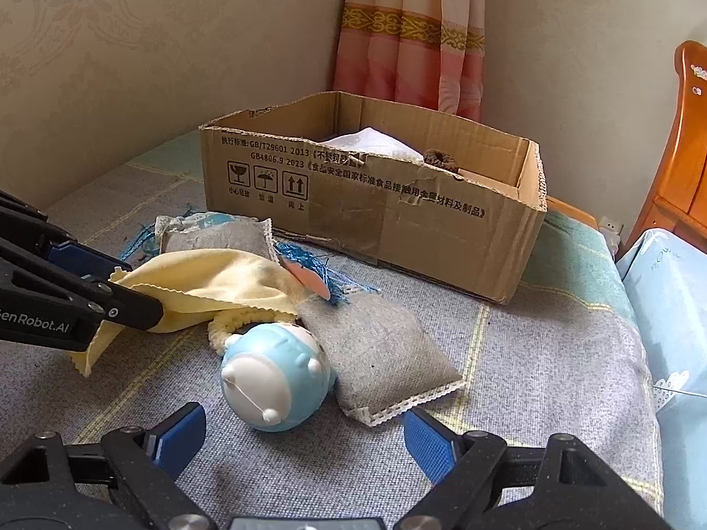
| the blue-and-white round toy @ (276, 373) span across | 1.8 in |
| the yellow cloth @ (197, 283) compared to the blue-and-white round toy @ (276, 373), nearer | The blue-and-white round toy |
